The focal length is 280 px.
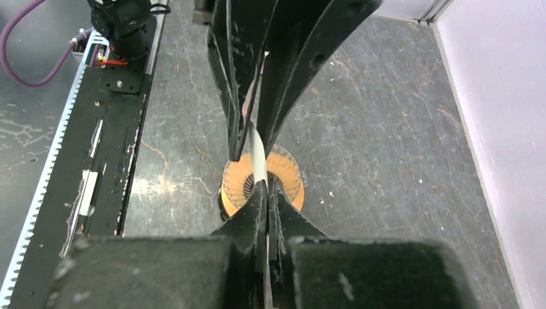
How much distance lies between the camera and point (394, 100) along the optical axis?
641mm

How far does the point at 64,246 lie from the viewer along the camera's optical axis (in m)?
0.40

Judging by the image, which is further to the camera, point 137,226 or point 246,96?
point 137,226

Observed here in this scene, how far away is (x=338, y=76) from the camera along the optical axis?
636 millimetres

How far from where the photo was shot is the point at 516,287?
52.1 cm

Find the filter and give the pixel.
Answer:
(259,154)

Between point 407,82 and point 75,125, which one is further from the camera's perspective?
point 407,82

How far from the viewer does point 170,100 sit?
1.743 ft

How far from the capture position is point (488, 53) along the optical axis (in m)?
0.64

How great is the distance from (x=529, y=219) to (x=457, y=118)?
0.26 metres

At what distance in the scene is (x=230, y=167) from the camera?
0.40 metres

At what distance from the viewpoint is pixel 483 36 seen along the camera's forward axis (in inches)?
25.94

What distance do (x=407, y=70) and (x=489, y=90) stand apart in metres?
0.18

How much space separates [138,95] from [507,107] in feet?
2.48

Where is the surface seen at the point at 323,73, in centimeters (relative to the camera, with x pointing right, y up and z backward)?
(11.8, 18.6, -63.1)

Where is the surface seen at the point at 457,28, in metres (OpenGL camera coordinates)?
(0.494, 0.339, -0.733)

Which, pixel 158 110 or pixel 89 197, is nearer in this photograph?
pixel 89 197

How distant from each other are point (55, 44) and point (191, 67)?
0.26 meters

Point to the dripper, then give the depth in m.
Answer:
(286, 174), 0.414 m
